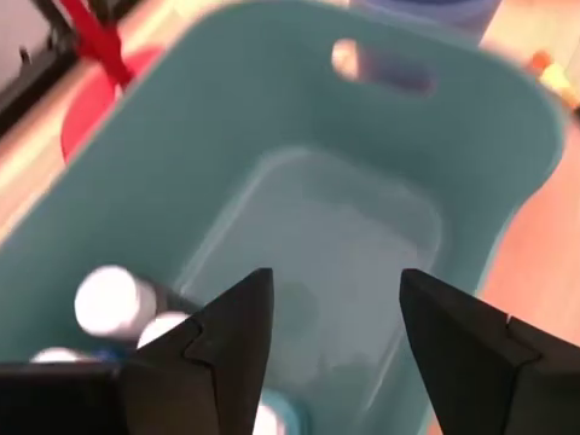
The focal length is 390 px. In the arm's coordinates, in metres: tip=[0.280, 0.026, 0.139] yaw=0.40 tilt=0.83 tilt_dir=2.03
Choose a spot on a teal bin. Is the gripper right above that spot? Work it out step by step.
Teal bin: at (494, 109)
Spot straight below the gripper: (338, 361)
Error right in the picture ≈ 0.079 m
Error up in the picture ≈ 0.099 m
Picture right, in the arm's axes = (cos(yaw), sin(yaw)) = (cos(0.40), sin(0.40)) = (0.921, 0.389)
Picture up, in the arm's axes = (-sin(yaw), cos(yaw)) = (-0.389, 0.921)
Move = error right × picture right + error up × picture up = 0.079 × (0.921, 0.389) + 0.099 × (-0.389, 0.921) = (0.034, 0.122) m
Target = tip + move = (0.280, 0.026) + (0.034, 0.122) = (0.314, 0.148) m
Length of the move = √(0.034² + 0.122²) = 0.127 m
Lined up (within 0.02 m)? 0.127 ≥ 0.02, so no
